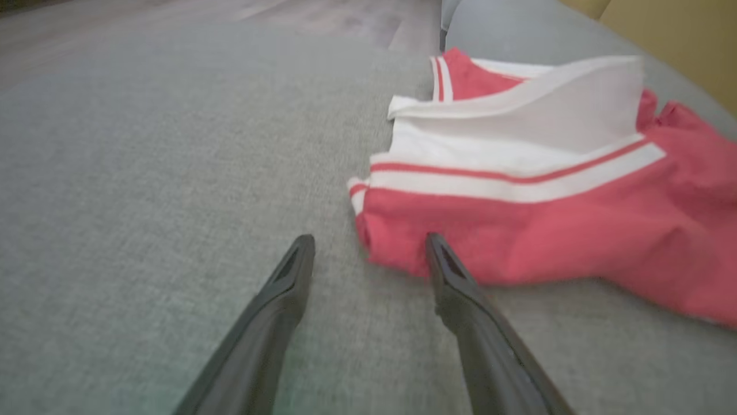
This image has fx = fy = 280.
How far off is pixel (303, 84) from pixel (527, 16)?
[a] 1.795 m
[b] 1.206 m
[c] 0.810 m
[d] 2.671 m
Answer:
c
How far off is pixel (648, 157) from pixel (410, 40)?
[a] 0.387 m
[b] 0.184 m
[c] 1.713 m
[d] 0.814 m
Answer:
c
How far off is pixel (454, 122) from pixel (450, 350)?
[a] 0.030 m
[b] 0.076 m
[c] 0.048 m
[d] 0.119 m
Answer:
d
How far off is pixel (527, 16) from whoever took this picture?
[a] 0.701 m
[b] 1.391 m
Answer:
a
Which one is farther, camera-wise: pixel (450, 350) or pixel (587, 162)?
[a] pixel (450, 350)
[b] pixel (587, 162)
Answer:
b
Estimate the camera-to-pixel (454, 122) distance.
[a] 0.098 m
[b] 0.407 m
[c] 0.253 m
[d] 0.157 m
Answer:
d
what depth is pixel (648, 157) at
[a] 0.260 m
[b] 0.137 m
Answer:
b
